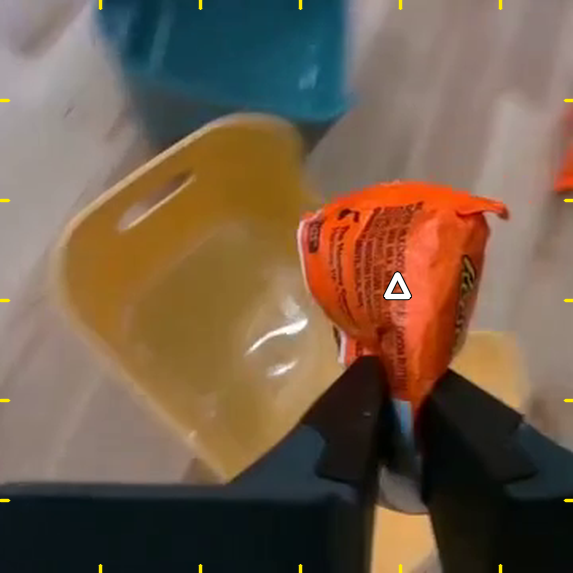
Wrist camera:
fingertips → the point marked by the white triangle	3 cm
